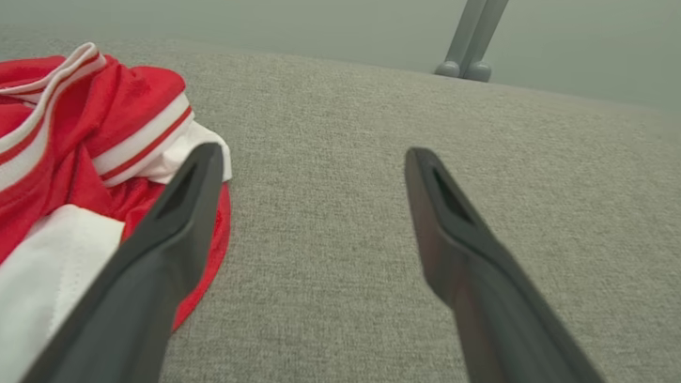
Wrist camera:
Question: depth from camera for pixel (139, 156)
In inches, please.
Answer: 7.5 in

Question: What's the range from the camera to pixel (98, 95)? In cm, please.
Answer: 17.5 cm

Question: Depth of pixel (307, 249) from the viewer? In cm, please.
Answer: 21.0 cm

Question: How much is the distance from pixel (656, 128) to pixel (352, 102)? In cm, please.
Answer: 27.1 cm

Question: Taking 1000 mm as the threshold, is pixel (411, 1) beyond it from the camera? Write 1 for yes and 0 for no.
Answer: 0

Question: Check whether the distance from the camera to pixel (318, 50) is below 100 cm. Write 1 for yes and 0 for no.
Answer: 1

